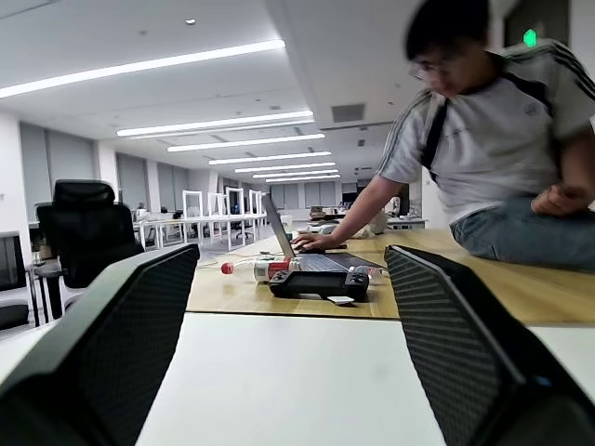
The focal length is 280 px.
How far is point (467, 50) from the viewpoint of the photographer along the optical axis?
2.259ft

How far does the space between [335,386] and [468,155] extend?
2.669 ft

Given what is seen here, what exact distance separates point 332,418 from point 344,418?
0.034 feet

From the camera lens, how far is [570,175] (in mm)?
735

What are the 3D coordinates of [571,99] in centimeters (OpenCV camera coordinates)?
(68.9, -35.0, 70.1)

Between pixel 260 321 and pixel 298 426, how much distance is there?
23.7cm

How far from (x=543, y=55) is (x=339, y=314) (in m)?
0.860

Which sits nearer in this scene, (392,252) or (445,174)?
(392,252)

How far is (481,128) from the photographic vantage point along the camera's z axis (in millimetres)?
789

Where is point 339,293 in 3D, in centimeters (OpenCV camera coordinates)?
(7.9, 10.6, 54.2)

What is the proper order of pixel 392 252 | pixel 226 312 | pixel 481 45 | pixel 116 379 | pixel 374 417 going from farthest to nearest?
pixel 481 45 → pixel 226 312 → pixel 374 417 → pixel 392 252 → pixel 116 379

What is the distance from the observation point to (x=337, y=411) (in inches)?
9.85

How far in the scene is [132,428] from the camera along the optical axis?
64 millimetres

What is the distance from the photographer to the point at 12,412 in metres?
0.042

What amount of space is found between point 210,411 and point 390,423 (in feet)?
0.521

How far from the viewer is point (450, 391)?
2.56 inches

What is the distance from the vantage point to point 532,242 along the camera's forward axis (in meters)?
0.761

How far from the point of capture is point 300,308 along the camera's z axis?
0.501 metres

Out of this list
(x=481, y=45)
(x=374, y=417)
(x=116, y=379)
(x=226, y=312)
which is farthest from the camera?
(x=481, y=45)

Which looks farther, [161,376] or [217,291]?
[217,291]

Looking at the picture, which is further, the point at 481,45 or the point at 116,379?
the point at 481,45

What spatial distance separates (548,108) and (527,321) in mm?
642

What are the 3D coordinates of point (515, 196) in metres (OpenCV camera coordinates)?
(0.628, -0.121, 0.818)
